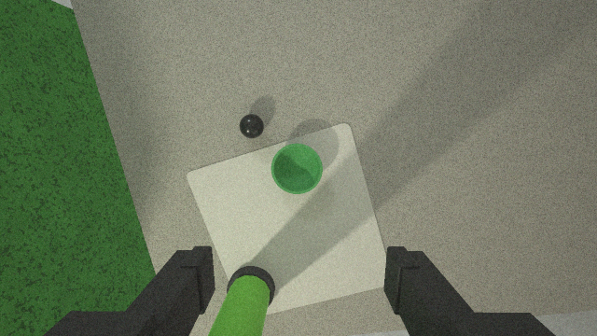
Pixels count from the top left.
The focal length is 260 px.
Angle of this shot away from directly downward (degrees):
12°
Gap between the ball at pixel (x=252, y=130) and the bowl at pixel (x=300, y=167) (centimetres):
4.1 centimeters
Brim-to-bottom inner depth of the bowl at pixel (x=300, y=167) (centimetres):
3.3 centimeters
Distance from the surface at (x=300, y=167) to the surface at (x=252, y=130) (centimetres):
10.5 centimeters
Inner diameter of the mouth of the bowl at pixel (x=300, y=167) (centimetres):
7.4 centimeters
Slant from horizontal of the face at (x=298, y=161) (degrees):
1°
